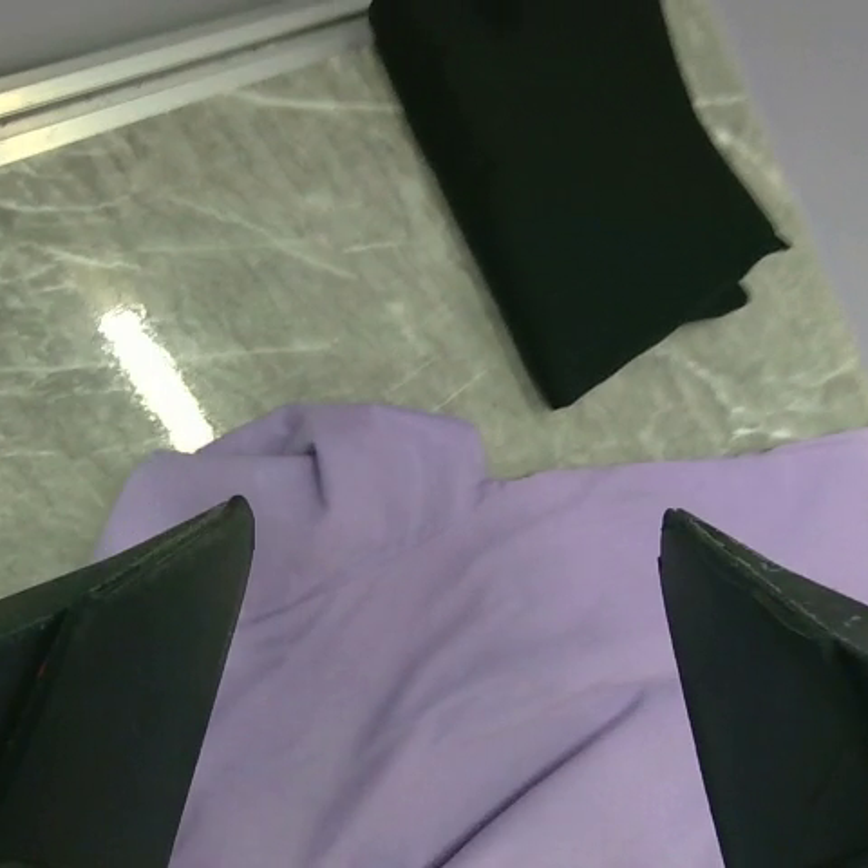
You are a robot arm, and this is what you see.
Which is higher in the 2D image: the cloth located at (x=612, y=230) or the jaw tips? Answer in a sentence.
The cloth located at (x=612, y=230) is higher in the 2D image.
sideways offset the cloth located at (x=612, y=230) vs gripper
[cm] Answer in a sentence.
In the left-right direction, the cloth located at (x=612, y=230) is displaced from the claw by 7.8 cm to the right.
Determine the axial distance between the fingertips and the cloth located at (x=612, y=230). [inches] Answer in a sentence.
Projected onto the approach axis, the distance from the fingertips to the cloth located at (x=612, y=230) comes to 10.8 in.
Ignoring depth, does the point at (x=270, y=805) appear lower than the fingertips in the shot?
Yes.
